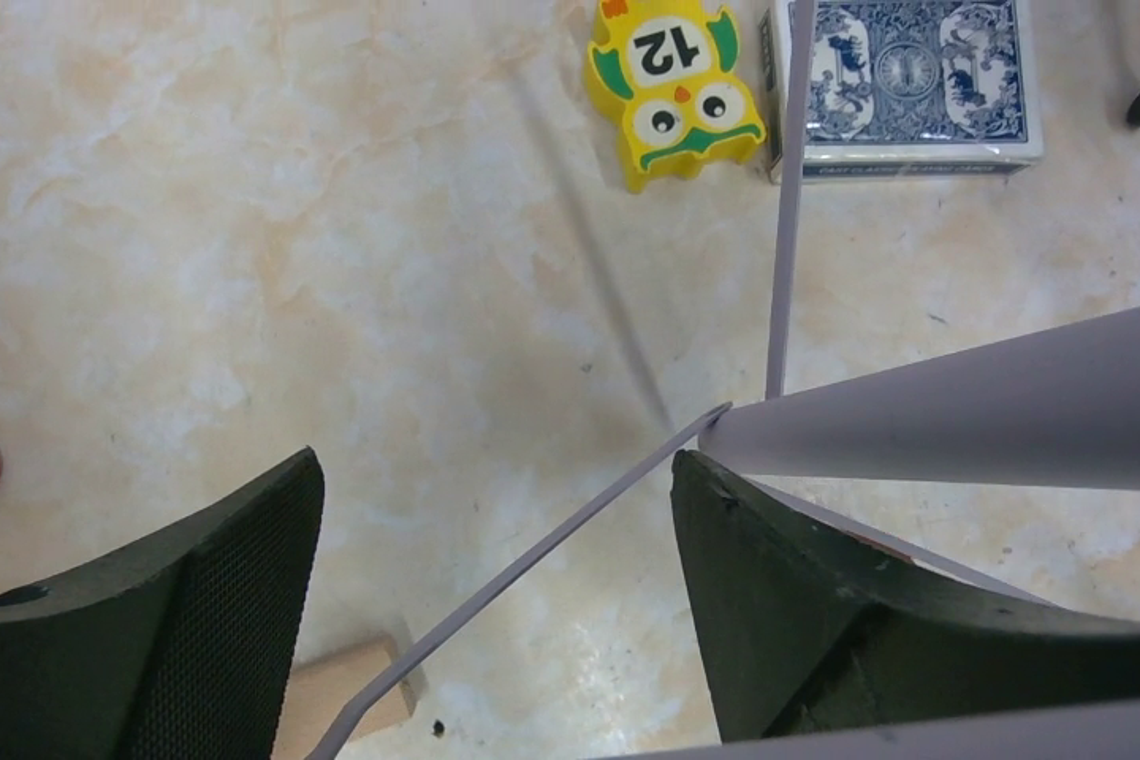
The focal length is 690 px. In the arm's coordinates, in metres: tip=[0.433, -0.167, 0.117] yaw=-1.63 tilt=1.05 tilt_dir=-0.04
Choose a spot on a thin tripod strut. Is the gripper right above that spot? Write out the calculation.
Thin tripod strut: pixel (528, 562)
Where the gripper would land: (507, 482)
Gap right in the image: about 0.007 m
Gap up in the image: about -0.028 m
Image right, in the arm's axes = (cos(yaw), sin(yaw)) = (cos(-1.63), sin(-1.63)) = (-0.059, -0.998)
Image up, in the arm's axes = (-sin(yaw), cos(yaw)) = (0.998, -0.059)
Move = gap right * image right + gap up * image up = 0.007 * (-0.059, -0.998) + (-0.028) * (0.998, -0.059) = (-0.028, -0.005) m
New position = tip + move = (0.433, -0.167) + (-0.028, -0.005) = (0.405, -0.172) m
Distance to move = sqrt((-0.028)^2 + (-0.005)^2) = 0.028 m
Lined up (within 0.02 m)? 0.028 >= 0.02, so no
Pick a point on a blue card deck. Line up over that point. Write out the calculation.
Blue card deck: pixel (908, 79)
Where the gripper would land: (507, 482)
Gap right in the image: about 0.142 m
Gap up in the image: about 0.140 m
Image right, in the arm's axes = (cos(yaw), sin(yaw)) = (cos(-1.63), sin(-1.63)) = (-0.059, -0.998)
Image up, in the arm's axes = (-sin(yaw), cos(yaw)) = (0.998, -0.059)
Move = gap right * image right + gap up * image up = 0.142 * (-0.059, -0.998) + 0.140 * (0.998, -0.059) = (0.131, -0.150) m
New position = tip + move = (0.433, -0.167) + (0.131, -0.150) = (0.564, -0.317) m
Distance to move = sqrt(0.131^2 + (-0.150)^2) = 0.199 m
Lined up before moving (within 0.02 m)? 0.199 >= 0.02, so no
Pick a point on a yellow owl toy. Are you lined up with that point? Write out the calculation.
Yellow owl toy: pixel (678, 87)
Where the gripper would land: (507, 482)
Gap right in the image: about 0.061 m
Gap up in the image: about 0.138 m
Image right, in the arm's axes = (cos(yaw), sin(yaw)) = (cos(-1.63), sin(-1.63)) = (-0.059, -0.998)
Image up, in the arm's axes = (-sin(yaw), cos(yaw)) = (0.998, -0.059)
Move = gap right * image right + gap up * image up = 0.061 * (-0.059, -0.998) + 0.138 * (0.998, -0.059) = (0.134, -0.069) m
New position = tip + move = (0.433, -0.167) + (0.134, -0.069) = (0.567, -0.236) m
Distance to move = sqrt(0.134^2 + (-0.069)^2) = 0.151 m
Lined up (within 0.02 m)? 0.151 >= 0.02, so no
